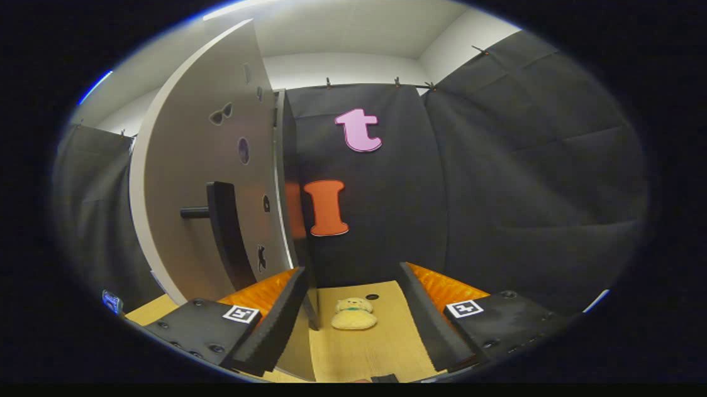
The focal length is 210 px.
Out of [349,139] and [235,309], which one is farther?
[349,139]

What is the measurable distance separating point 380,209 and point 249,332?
0.851m

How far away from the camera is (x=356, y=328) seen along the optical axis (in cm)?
57.9

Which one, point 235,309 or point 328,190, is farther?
point 328,190

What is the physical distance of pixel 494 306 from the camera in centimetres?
6.9

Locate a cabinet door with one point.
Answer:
[207,172]

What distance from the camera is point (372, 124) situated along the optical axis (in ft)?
2.899

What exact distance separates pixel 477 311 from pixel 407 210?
33.56 inches

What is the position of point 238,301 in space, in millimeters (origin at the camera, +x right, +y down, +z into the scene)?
(-64, 66, 88)

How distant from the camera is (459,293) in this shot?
0.097 m

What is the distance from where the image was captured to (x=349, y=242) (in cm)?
89.4

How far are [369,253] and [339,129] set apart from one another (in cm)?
65.7

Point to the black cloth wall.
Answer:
[509,172]

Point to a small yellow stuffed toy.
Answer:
(353, 315)

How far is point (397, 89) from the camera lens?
893 mm

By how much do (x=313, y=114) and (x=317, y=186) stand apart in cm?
38.8

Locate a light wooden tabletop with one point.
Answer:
(377, 357)

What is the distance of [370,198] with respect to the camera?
2.925 ft

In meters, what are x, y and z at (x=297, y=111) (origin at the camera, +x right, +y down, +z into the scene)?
(-0.262, -0.469, 0.863)

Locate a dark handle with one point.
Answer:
[222, 228]

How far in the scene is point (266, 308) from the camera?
0.286 feet
